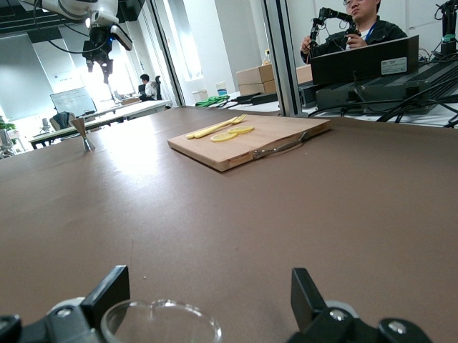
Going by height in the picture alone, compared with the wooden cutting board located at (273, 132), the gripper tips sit lower.
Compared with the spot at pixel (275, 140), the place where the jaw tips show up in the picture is lower.
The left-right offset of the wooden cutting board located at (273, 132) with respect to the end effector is 9.5 cm right.
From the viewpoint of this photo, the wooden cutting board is 53.3 cm away.
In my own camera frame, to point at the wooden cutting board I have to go up.
